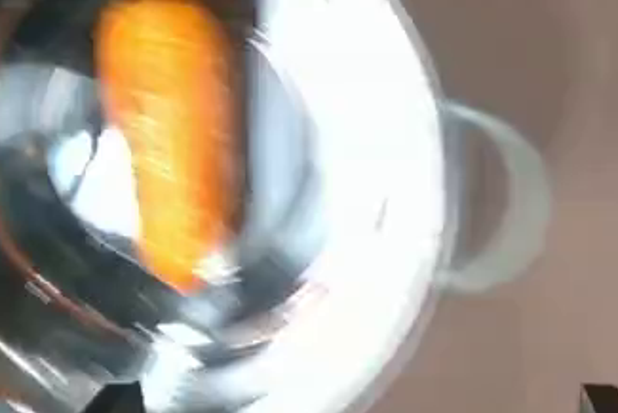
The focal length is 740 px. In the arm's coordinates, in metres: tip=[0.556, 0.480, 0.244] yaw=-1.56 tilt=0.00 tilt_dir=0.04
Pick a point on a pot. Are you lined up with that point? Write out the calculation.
Pot: at (367, 168)
Going straight down, the gripper lands at: (388, 221)
Gap right in the image ~ -0.010 m
Gap up in the image ~ 0.016 m
Image right, in the arm's axes = (cos(yaw), sin(yaw)) = (cos(-1.56), sin(-1.56)) = (0.011, -1.000)
Image up, in the arm's axes = (-sin(yaw), cos(yaw)) = (1.000, 0.011)
Move = gap right * image right + gap up * image up = -0.010 * (0.011, -1.000) + 0.016 * (1.000, 0.011) = (0.016, 0.010) m
Target = tip + move = (0.556, 0.480) + (0.016, 0.010) = (0.572, 0.490) m
Distance to move = sqrt(0.016**2 + 0.010**2) = 0.019 m
Lined up (within 0.02 m)? 0.019 < 0.02, so yes
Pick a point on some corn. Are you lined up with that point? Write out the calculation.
Corn: at (170, 132)
Going straight down, the gripper lands at: (388, 221)
Gap right in the image ~ -0.096 m
Gap up in the image ~ 0.036 m
Image right, in the arm's axes = (cos(yaw), sin(yaw)) = (cos(-1.56), sin(-1.56)) = (0.011, -1.000)
Image up, in the arm's axes = (-sin(yaw), cos(yaw)) = (1.000, 0.011)
Move = gap right * image right + gap up * image up = -0.096 * (0.011, -1.000) + 0.036 * (1.000, 0.011) = (0.035, 0.096) m
Target = tip + move = (0.556, 0.480) + (0.035, 0.096) = (0.591, 0.576) m
Distance to move = sqrt(0.035**2 + 0.096**2) = 0.102 m
Lined up (within 0.02 m)? 0.102 >= 0.02, so no
